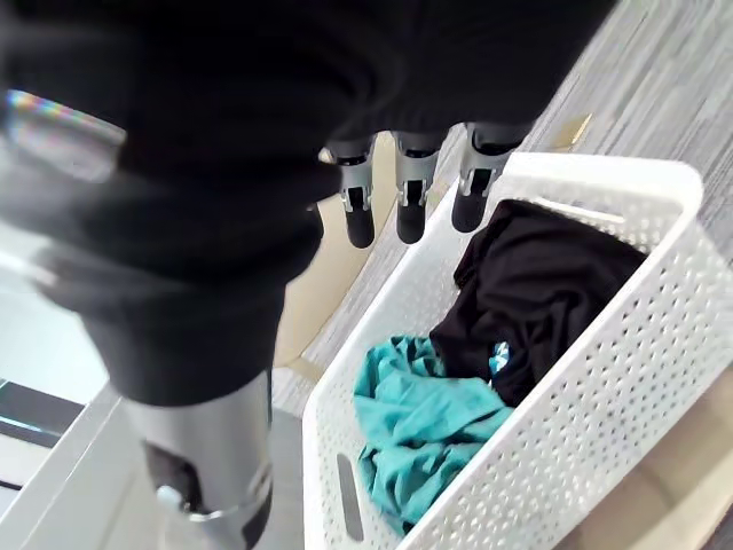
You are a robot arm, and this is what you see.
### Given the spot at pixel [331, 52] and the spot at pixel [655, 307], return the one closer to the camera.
The spot at pixel [331, 52].

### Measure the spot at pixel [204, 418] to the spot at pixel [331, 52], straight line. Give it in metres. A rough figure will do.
0.06 metres.

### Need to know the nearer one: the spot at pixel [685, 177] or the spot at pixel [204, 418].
The spot at pixel [204, 418].

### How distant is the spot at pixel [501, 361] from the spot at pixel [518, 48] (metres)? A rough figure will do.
0.31 metres.

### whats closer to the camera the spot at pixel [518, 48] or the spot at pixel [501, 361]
The spot at pixel [518, 48].

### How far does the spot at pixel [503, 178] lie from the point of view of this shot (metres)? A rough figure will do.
0.38 metres.

